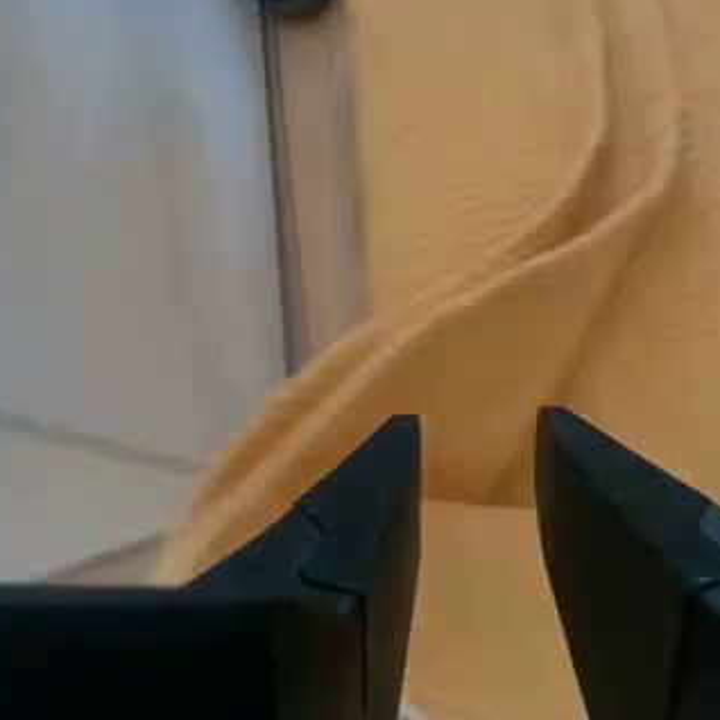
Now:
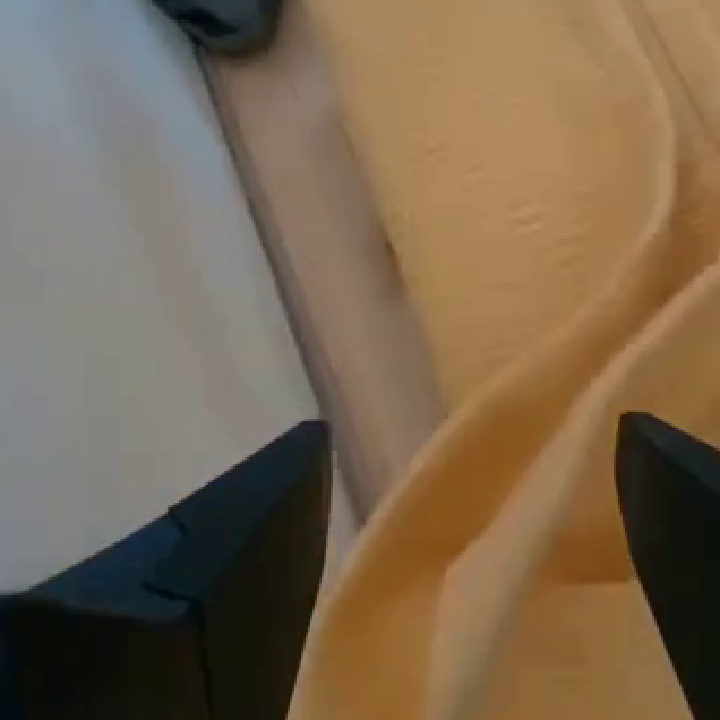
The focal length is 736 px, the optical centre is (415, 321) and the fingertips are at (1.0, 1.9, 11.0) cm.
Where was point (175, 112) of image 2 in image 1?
[220, 62]
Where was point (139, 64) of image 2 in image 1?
[195, 19]
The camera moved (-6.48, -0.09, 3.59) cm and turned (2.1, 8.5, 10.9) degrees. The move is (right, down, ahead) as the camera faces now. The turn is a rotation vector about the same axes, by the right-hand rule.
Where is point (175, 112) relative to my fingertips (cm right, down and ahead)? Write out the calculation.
In image 1: (220, 62)
Lens distortion: small
With the camera's turn undone = (220, 62) rotated by (-2.1, -8.5, -10.9) degrees = (55, 132)
Parallax in x = 55 - 175 = -120 px
Pixels from centre = 55 - 415 = -360 px
Depth = (focal length * move right - pixels from centre * move ahead) / parallax = (736 * (-6.48) - (-360) * 3.59) / (-120) = (-4769.28 - (-1292.4)) / (-120) = -3476.88 / (-120) = 29.0 cm
Right of the camera = (x - centre x) * depth / focal length = (175 - 415) * 29.0 / 736 = -9.5 cm
Down from the camera = (y - centre y) * depth / focal length = (112 - 321) * 29.0 / 736 = -8.2 cm
From the fingertips = (right, down, depth) - fingertips = (-9.5, -8.2, 29.0) - (1.0, 1.9, 11.0) = (-10.5, -10.1, 18.0) cm
Would the fingertips close on that exact spot? no
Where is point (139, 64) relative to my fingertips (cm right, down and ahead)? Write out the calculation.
In image 1: (195, 19)
Lens distortion: small
With the camera's turn undone = (195, 19) rotated by (-2.1, -8.5, -10.9) degrees = (19, 92)
Parallax in x = 19 - 139 = -120 px
Pixels from centre = 19 - 415 = -396 px
Depth = (focal length * move right - pixels from centre * move ahead) / parallax = (736 * (-6.48) - (-396) * 3.59) / (-120) = (-4769.28 - (-1421.64)) / (-120) = -3347.64 / (-120) = 27.9 cm
Right of the camera = (x - centre x) * depth / focal length = (139 - 415) * 27.9 / 736 = -10.5 cm
Down from the camera = (y - centre y) * depth / focal length = (64 - 321) * 27.9 / 736 = -9.7 cm
From the fingertips = (right, down, depth) - fingertips = (-10.5, -9.7, 27.9) - (1.0, 1.9, 11.0) = (-11.5, -11.6, 16.9) cm
Would the fingertips close on that exact spot? no
